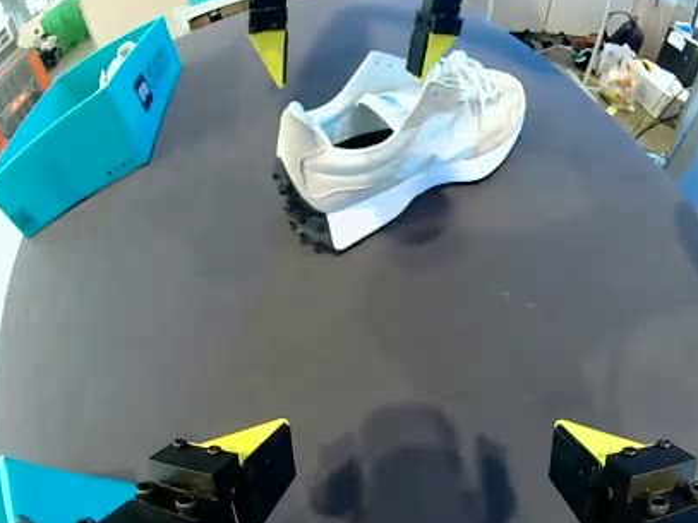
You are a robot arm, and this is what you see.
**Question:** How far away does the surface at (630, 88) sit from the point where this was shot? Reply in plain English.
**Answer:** I'd estimate 148.1 centimeters.

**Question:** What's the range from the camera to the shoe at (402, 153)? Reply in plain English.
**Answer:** 27.9 centimeters from the camera.

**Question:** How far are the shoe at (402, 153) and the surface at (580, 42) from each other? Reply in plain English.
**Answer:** 279.5 centimeters or so.

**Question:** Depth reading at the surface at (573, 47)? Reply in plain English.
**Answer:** Depth: 196.9 centimeters.

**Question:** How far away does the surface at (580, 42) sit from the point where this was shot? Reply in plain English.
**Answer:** That's 193.3 centimeters.

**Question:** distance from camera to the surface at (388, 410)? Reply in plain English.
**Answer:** Somewhere near 23.7 centimeters.

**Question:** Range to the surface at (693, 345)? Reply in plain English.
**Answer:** Looks like 20.6 centimeters.

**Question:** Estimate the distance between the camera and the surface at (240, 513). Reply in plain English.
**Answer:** I'd estimate 6.6 centimeters.

